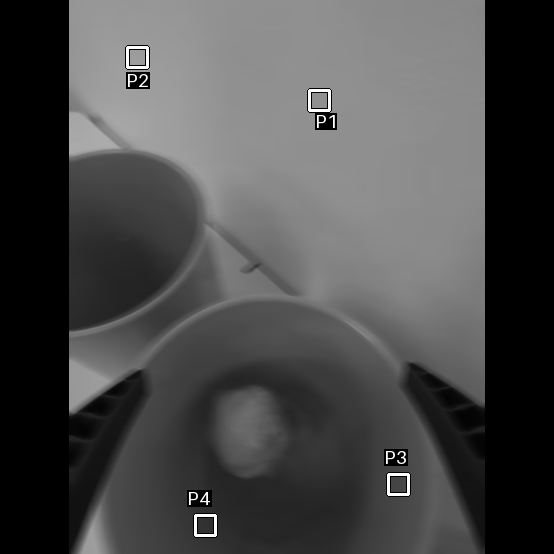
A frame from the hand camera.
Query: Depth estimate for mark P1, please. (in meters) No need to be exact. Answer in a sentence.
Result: Mark P1 is at a depth of 0.23 metres.
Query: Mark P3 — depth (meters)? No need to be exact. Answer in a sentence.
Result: Mark P3 appears at a camera distance of 0.19 metres.
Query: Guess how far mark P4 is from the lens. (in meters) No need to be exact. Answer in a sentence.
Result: The distance between the lens and mark P4 is 0.23 metres.
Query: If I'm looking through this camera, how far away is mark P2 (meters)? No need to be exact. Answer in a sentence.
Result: In camera coordinates, mark P2 has a depth of 0.38 metres.
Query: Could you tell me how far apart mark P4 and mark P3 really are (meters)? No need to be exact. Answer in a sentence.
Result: Mark P4 and mark P3 sit about 0.14 metres from each other.
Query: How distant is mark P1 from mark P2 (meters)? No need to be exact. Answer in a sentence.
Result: The direct distance between mark P2 and mark P1 works out to 0.27 metres.
